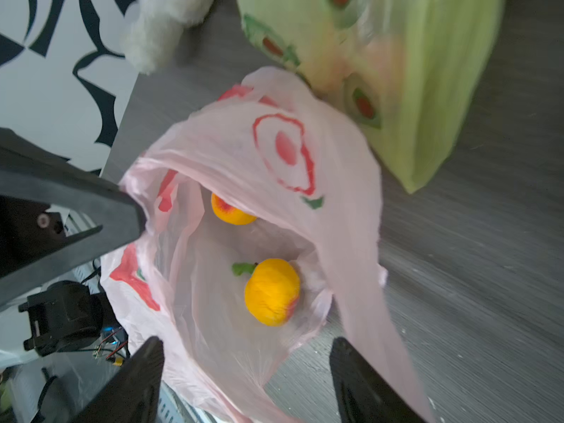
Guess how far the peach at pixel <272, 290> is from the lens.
Around 199 millimetres.

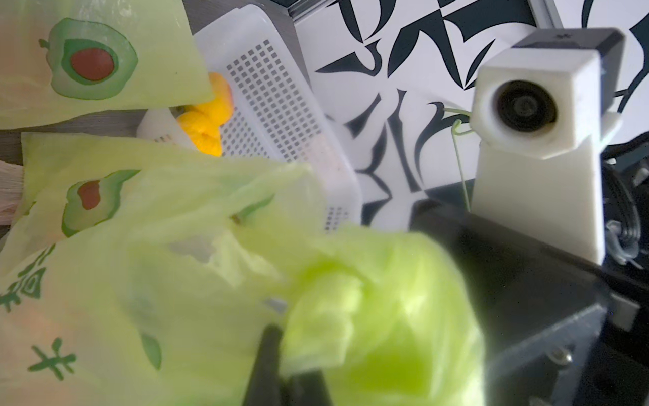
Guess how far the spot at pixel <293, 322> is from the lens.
Around 86 millimetres.

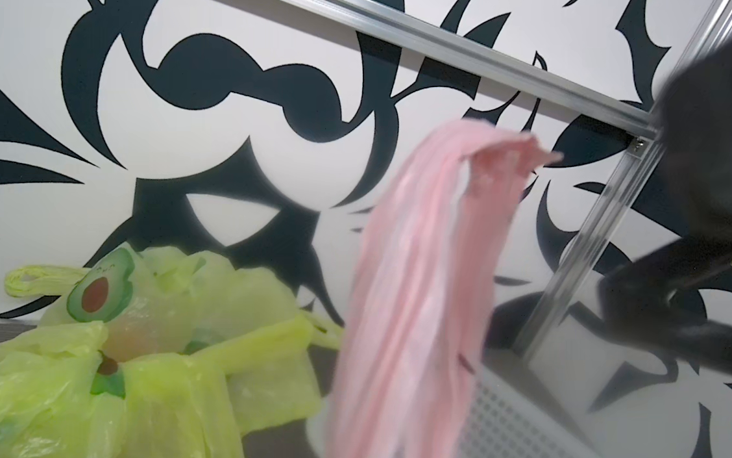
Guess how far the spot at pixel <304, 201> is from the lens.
Around 579 millimetres.

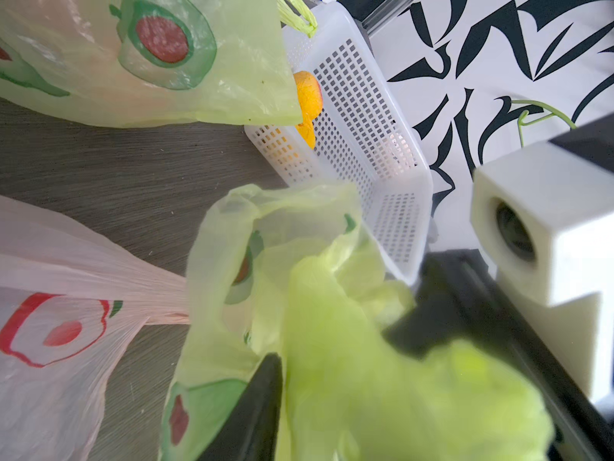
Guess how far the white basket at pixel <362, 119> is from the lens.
Around 472 millimetres.

